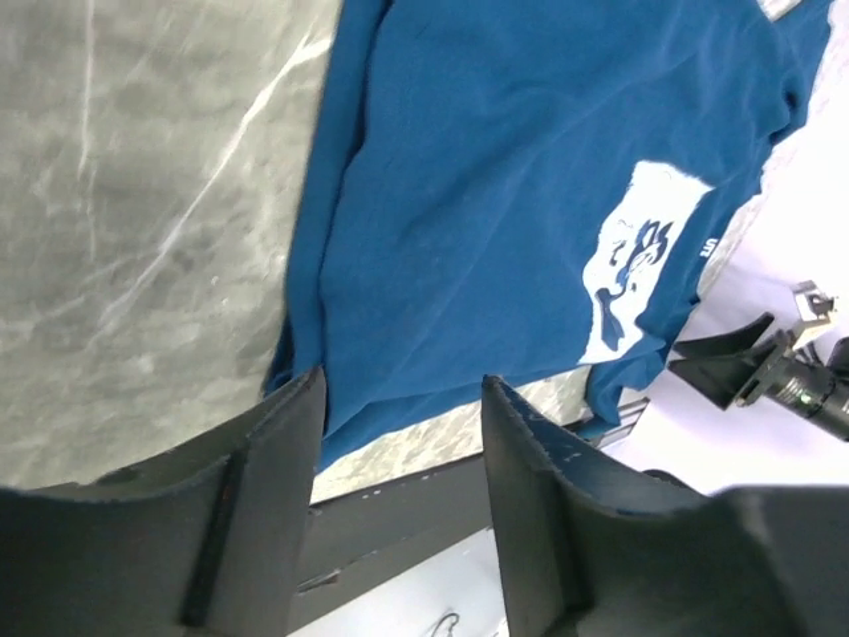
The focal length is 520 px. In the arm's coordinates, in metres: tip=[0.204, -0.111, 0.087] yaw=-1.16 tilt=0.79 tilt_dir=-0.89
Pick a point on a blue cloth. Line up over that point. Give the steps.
Blue cloth: at (438, 258)
Where the gripper would land: (258, 268)
Gap right in the picture ≈ 0.077 m
Gap up in the picture ≈ -0.021 m
Picture right, in the arm's axes = (cos(yaw), sin(yaw)) = (cos(-1.16), sin(-1.16)) = (0.399, -0.917)
Picture up, in the arm's axes = (-sin(yaw), cos(yaw)) = (0.917, 0.399)
Move = gap right * picture right + gap up * picture up = 0.077 * (0.399, -0.917) + (-0.021) * (0.917, 0.399) = (0.011, -0.079) m
Target = tip + move = (0.204, -0.111) + (0.011, -0.079) = (0.215, -0.190) m
Length of the move = sqrt(0.011^2 + (-0.079)^2) = 0.080 m
Lined up before moving (within 0.02 m)? 0.080 >= 0.02, so no
